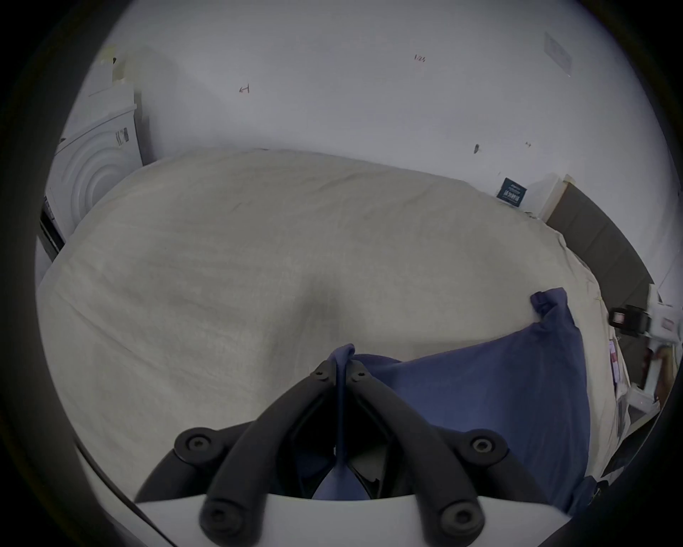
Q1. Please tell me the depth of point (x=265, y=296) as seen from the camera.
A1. It's roughly 22.3 cm from the lens.

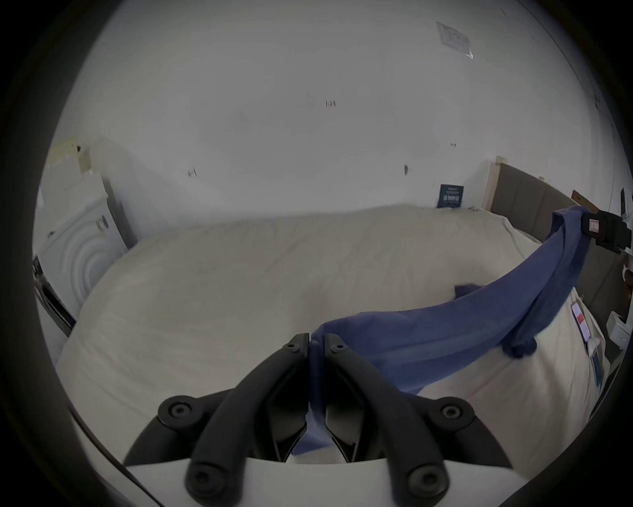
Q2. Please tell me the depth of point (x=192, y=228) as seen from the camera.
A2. It's roughly 76.3 cm from the lens.

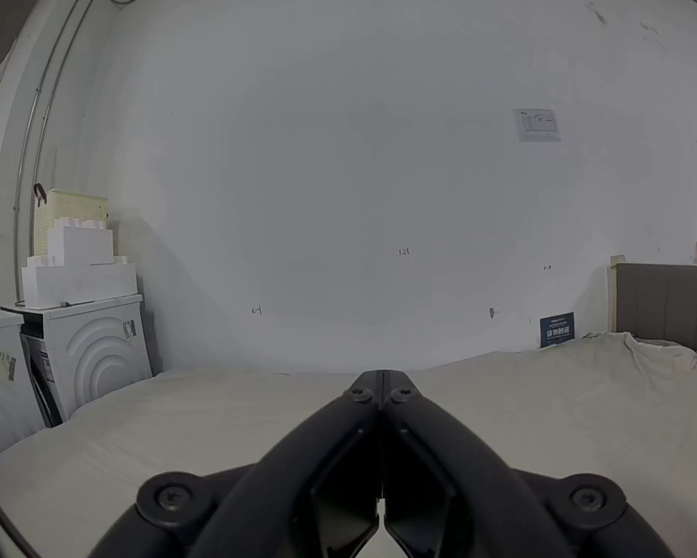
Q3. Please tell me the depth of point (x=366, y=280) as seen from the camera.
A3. It's roughly 119.5 cm from the lens.

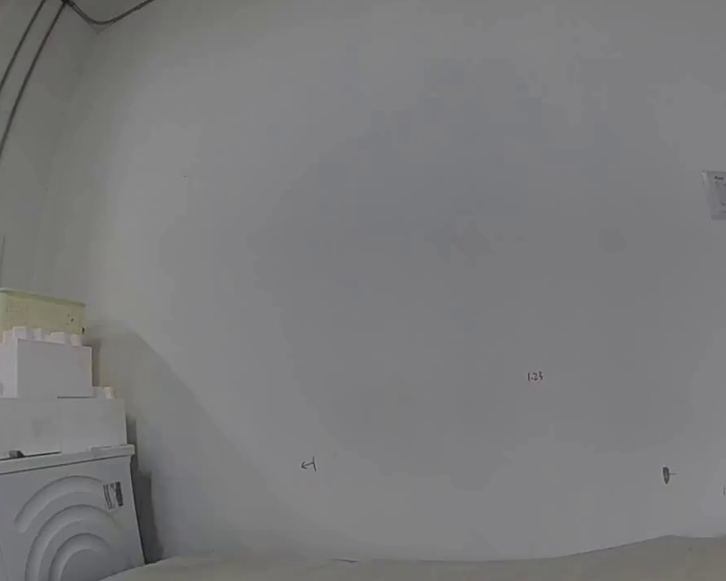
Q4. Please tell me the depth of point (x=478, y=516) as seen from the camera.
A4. It's roughly 105.7 cm from the lens.

